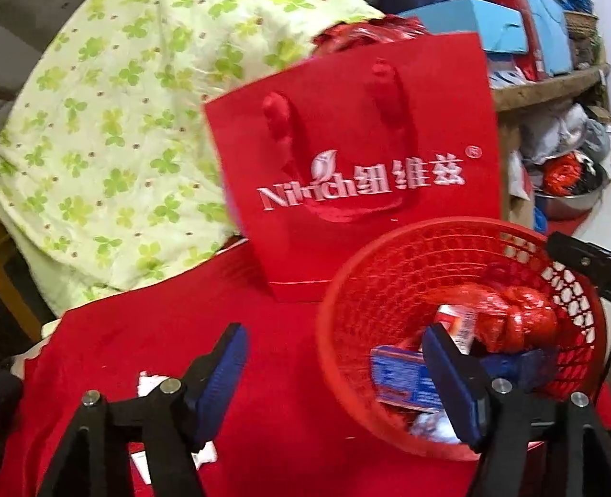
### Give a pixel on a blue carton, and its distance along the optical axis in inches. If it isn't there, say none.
(401, 376), 9.2 in

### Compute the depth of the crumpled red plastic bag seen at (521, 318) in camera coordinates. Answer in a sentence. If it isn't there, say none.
The depth of the crumpled red plastic bag seen at (521, 318) is 7.6 in.

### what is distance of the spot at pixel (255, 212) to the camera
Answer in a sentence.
The camera depth at the spot at pixel (255, 212) is 15.9 in.

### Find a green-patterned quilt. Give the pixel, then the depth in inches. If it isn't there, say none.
(118, 123), 31.3 in

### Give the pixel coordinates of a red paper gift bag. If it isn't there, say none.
(352, 170)

